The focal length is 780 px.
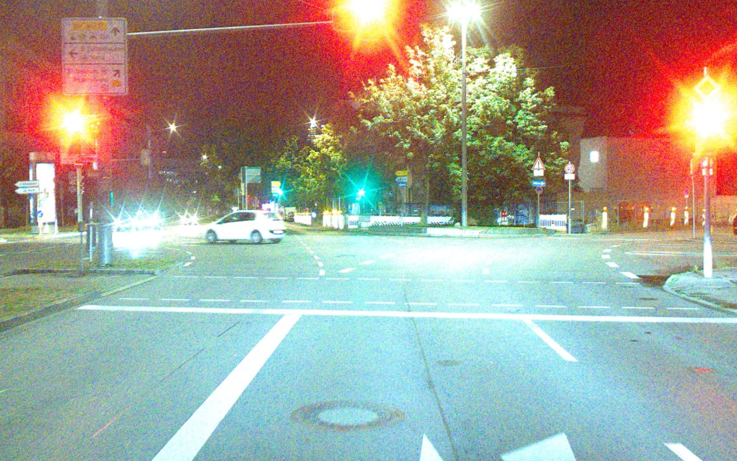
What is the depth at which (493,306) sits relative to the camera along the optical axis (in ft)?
41.0

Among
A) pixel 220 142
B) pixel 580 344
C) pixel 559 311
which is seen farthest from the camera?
pixel 220 142

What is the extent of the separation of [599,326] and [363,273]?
29.7 ft

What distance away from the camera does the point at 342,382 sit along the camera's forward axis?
7.21m

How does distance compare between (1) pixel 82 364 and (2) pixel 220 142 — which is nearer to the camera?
(1) pixel 82 364

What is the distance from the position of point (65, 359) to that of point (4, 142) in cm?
8116

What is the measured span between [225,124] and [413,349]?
5893 centimetres

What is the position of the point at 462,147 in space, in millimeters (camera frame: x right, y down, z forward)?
(5489, -4604, 44920)

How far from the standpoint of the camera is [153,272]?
17.9 meters

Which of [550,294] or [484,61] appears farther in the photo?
[484,61]

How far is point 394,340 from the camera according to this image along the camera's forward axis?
919cm

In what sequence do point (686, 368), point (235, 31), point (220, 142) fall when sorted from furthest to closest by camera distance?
point (220, 142), point (235, 31), point (686, 368)

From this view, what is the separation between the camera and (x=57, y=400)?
6.39 metres

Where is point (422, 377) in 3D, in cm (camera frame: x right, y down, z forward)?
(50, 129, 720)

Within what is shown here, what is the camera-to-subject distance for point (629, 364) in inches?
307

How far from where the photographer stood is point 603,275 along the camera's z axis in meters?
18.0

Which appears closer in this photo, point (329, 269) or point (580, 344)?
point (580, 344)

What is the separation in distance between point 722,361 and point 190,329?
637 centimetres

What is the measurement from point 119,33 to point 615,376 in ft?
50.4

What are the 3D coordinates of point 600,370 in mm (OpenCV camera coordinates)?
(2260, 1304, 7530)

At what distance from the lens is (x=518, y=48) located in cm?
5125

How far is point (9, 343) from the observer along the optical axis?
908 cm

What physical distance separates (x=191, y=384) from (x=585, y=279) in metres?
12.0
